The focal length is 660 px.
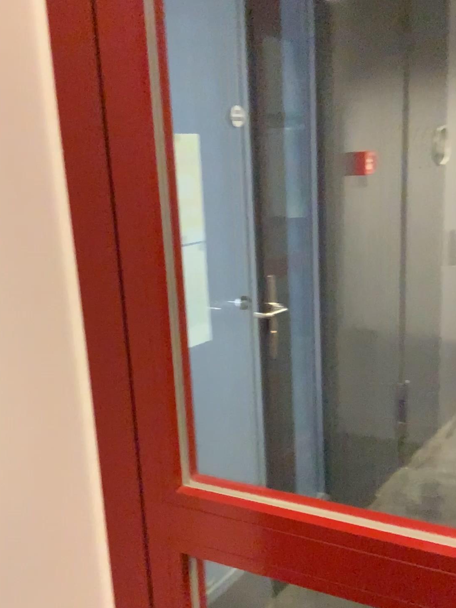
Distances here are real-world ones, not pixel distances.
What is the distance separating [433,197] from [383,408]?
103cm

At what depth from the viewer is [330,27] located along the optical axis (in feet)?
8.08

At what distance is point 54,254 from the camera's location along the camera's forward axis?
854mm

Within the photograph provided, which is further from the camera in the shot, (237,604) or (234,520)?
(237,604)

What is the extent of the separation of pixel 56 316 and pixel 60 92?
0.91 feet

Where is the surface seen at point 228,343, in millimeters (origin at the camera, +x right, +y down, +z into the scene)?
(0, 88, 1443)

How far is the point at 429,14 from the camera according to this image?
3.05 m

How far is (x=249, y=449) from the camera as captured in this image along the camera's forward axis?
65.2 inches

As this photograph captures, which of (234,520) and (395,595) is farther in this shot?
(234,520)

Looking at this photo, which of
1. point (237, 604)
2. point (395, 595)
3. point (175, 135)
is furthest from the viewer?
point (237, 604)

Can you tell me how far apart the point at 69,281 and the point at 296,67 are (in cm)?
162

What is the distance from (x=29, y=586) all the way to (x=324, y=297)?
1977 millimetres

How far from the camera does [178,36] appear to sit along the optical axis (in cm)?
131

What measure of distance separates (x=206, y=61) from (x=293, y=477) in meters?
1.65

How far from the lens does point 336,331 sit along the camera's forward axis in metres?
2.75

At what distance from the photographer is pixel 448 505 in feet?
9.36

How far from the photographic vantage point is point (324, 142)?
8.32ft

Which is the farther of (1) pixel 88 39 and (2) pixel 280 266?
(2) pixel 280 266

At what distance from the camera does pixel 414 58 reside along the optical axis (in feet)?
10.0

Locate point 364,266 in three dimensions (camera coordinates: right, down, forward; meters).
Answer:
(0.55, -0.15, 2.67)

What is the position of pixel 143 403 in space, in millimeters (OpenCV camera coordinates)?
(-110, 131, 868)

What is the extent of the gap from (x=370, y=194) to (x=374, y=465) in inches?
46.2

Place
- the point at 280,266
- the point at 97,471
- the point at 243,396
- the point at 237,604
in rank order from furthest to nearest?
the point at 280,266 > the point at 237,604 > the point at 243,396 > the point at 97,471
